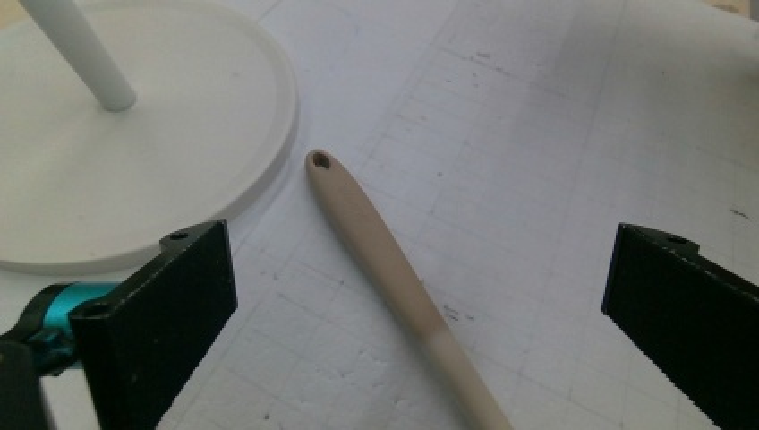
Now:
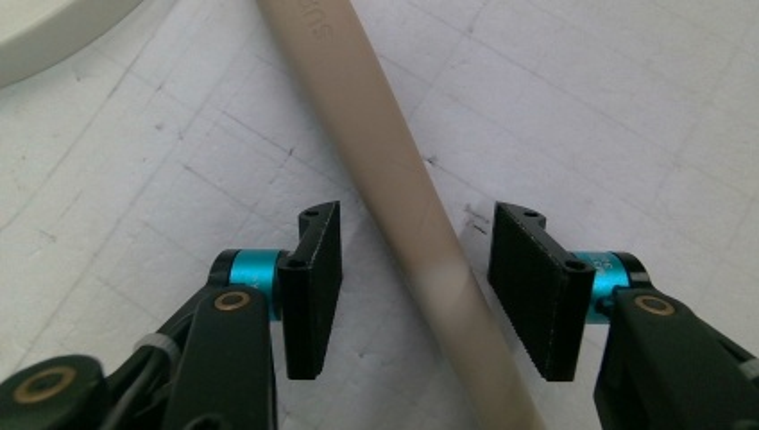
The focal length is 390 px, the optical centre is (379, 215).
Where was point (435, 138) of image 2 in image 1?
[422, 269]
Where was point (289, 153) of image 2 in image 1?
[341, 283]
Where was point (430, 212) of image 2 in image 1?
[428, 305]
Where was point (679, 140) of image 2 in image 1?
[550, 261]
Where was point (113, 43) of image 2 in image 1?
[234, 228]
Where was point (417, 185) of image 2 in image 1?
[420, 292]
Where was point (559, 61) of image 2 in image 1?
[481, 225]
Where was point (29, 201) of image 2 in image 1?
hidden
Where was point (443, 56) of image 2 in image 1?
[420, 226]
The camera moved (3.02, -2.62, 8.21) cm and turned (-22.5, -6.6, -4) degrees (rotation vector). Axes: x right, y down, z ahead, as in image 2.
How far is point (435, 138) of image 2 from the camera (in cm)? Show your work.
In image 1: (422, 269)
Lens distortion: small
With the camera's turn undone = (422, 269) rotated by (22.5, 6.6, 4) degrees = (472, 117)
Shift in x = 472 − 435 = 37 px
Pixels from centre = 472 − 379 = 93 px
Depth = (focal length × move right − pixels from centre × move ahead) ÷ shift = (390 × 3.02 − 93 × 8.21) ÷ 37 = (1177.8 − 763.53) ÷ 37 = 414.27 ÷ 37 = 11.2 cm
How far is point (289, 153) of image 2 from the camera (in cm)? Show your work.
In image 1: (341, 283)
Lens distortion: small
With the camera's turn undone = (341, 283) rotated by (22.5, 6.6, 4) degrees = (387, 126)
Shift in x = 387 − 289 = 98 px
Pixels from centre = 387 − 379 = 8 px
Depth = (focal length × move right − pixels from centre × move ahead) ÷ shift = (390 × 3.02 − 8 × 8.21) ÷ 98 = (1177.8 − 65.68) ÷ 98 = 1112.12 ÷ 98 = 11.3 cm
